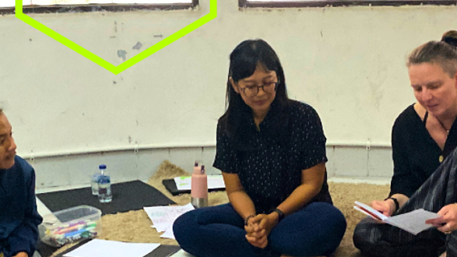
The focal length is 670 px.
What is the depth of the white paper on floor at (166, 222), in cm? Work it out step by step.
Edges: (143, 208), (194, 208)
Physical size ≈ 22.3 cm
Size in the image = 194 − 143 = 51 px
Distance from the camera = focal length × physical size / size in the image = 670 × 22.3 / 51 = 293.0 cm
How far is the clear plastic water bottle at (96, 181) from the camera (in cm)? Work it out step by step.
Edges: (103, 164), (92, 195)
Physical size ≈ 16.7 cm
Size in the image = √((103 − 92)² + (195 − 164)²) = 33 px
Distance from the camera = focal length × physical size / size in the image = 670 × 16.7 / 33 = 339.1 cm
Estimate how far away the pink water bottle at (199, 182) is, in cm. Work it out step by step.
Edges: (198, 162), (198, 208)
Physical size ≈ 21.4 cm
Size in the image = 208 − 162 = 46 px
Distance from the camera = focal length × physical size / size in the image = 670 × 21.4 / 46 = 311.7 cm
